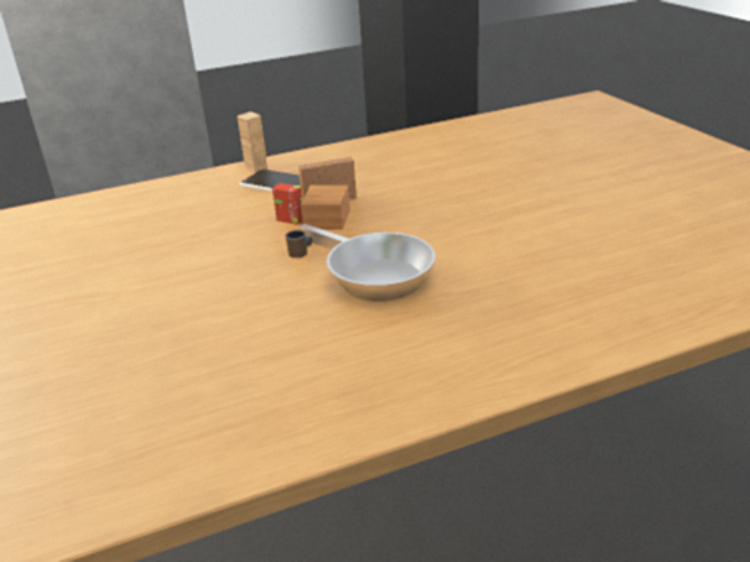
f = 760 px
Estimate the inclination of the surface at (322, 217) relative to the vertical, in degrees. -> 0°
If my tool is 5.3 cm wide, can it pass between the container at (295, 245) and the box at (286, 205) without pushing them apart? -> yes
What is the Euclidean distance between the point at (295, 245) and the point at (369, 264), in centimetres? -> 11.1 cm
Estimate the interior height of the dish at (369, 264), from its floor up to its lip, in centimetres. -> 3.2 cm
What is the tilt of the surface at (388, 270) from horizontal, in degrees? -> 0°
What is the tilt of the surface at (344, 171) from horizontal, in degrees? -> 90°
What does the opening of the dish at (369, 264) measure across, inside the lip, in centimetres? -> 13.5 cm
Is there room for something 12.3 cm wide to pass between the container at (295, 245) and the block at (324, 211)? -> no
